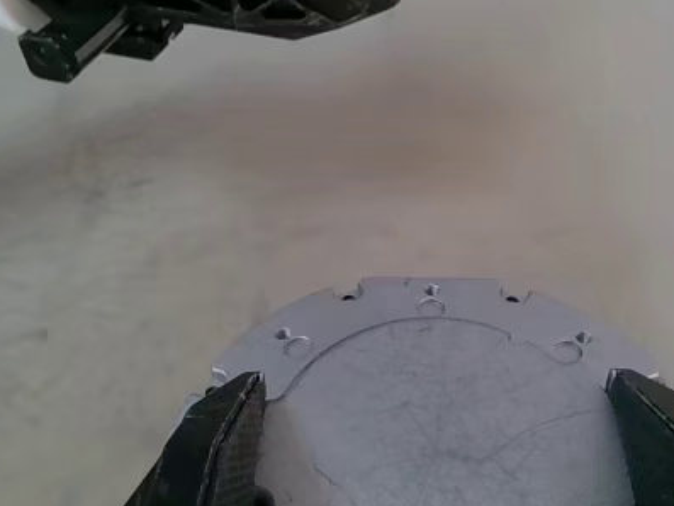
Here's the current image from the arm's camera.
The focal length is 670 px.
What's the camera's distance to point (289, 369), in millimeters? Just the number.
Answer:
110
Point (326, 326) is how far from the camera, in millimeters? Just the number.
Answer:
117
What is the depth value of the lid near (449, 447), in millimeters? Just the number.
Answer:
95
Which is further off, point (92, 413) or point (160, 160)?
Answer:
point (160, 160)
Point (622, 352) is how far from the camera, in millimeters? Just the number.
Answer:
109
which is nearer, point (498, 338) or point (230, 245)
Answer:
point (498, 338)
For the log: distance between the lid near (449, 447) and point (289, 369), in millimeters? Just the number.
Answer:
29
